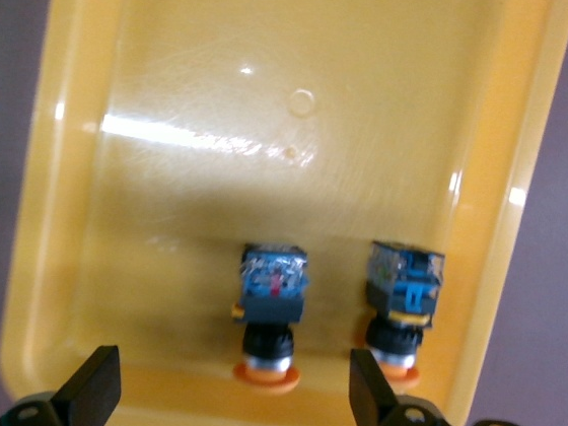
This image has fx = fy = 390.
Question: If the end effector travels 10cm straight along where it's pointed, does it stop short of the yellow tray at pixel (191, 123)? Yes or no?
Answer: No

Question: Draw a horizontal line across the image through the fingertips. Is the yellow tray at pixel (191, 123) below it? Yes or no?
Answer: No

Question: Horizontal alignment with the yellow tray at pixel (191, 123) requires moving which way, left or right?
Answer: Left

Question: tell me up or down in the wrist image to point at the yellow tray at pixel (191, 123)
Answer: Up

